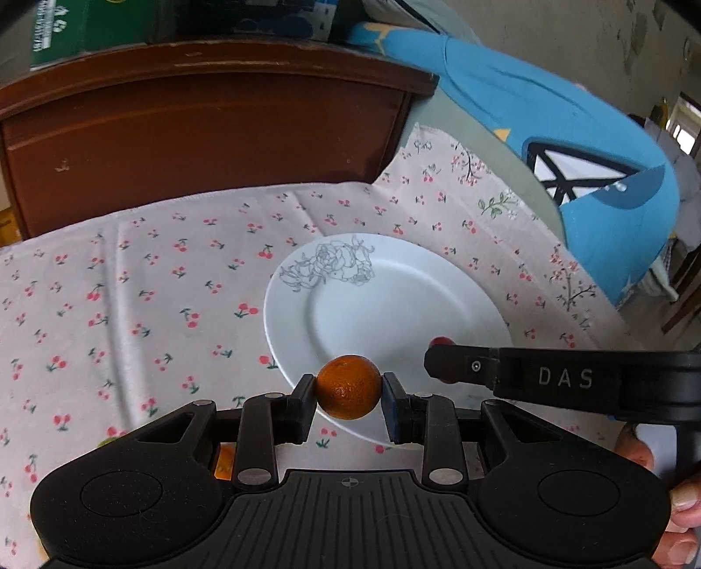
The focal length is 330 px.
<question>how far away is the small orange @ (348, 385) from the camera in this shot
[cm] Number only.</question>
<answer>13.5</answer>
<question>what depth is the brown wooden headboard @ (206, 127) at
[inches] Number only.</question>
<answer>9.8</answer>
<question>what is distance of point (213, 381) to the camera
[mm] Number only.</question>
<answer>188</answer>
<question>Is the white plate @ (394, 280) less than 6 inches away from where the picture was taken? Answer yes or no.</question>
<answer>no</answer>
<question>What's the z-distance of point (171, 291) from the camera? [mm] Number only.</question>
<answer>223</answer>
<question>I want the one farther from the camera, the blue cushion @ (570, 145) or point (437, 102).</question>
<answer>point (437, 102)</answer>
